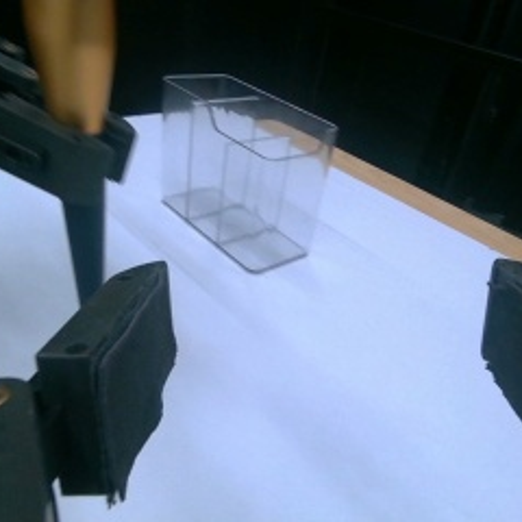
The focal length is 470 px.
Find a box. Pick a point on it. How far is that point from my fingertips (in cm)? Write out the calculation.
Where the fingertips would meet: pixel (325, 288), depth ≈ 11.2 cm
Box: pixel (249, 168), depth ≈ 29.9 cm
Forward = object depth - fingertip depth = 29.9 - 11.2 = 18.7 cm
Right of the fingertips ≈ -3.4 cm
Down from the fingertips ≈ -6.5 cm
Straight-line distance = √(forward² + right² + down²) = √(18.7² + (-3.4)² + (-6.5)²) = 20.1 cm
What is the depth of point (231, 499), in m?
0.197
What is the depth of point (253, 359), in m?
0.265
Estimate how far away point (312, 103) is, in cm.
148.7
